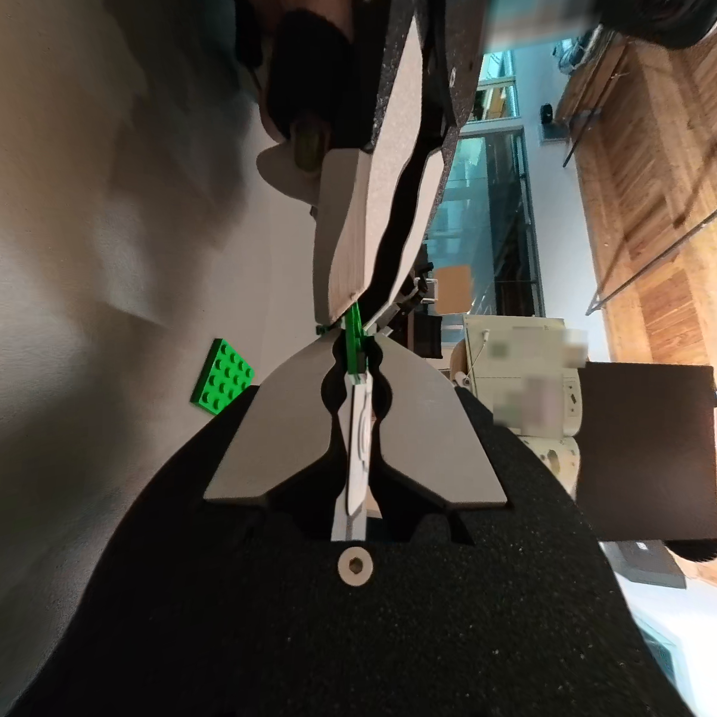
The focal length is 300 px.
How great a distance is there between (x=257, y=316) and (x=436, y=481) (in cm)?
14.4

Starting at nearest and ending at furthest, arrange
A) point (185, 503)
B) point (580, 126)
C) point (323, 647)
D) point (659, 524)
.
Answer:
1. point (323, 647)
2. point (185, 503)
3. point (659, 524)
4. point (580, 126)

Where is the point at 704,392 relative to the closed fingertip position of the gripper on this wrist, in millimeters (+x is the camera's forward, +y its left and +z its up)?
(361, -581, -67)

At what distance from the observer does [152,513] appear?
2.37 inches

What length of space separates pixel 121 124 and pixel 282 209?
0.119 meters

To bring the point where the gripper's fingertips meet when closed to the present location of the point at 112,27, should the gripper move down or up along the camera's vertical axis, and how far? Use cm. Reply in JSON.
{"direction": "up", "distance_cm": 9.1}

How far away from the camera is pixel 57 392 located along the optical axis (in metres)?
0.079

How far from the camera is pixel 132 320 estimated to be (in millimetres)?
99

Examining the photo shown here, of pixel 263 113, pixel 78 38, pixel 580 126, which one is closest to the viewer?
pixel 78 38

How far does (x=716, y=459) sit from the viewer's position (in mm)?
502

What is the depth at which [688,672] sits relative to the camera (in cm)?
184.1

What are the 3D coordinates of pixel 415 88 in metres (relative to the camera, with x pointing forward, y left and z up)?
(0.098, -0.019, 0.088)

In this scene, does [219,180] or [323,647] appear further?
[219,180]

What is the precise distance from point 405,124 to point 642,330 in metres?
4.810

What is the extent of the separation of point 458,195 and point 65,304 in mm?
5634

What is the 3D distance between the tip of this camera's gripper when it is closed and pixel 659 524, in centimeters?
65.2

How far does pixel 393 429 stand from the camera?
0.080 m

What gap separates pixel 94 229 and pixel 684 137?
4.670 m

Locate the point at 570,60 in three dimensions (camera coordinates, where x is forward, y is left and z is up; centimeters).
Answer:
(374.5, -263.4, 371.3)

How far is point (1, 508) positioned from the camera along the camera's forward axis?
6.9cm

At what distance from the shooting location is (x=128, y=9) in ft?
0.316

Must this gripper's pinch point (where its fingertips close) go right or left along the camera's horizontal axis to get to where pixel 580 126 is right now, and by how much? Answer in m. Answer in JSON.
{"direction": "right", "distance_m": 3.291}

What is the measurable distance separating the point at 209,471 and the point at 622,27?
7.75 inches

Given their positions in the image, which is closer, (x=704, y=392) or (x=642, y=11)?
(x=642, y=11)

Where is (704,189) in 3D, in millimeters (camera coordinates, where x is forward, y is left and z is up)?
(2668, -3072, 1499)

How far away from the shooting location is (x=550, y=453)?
1.440 feet

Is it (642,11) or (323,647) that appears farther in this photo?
(642,11)
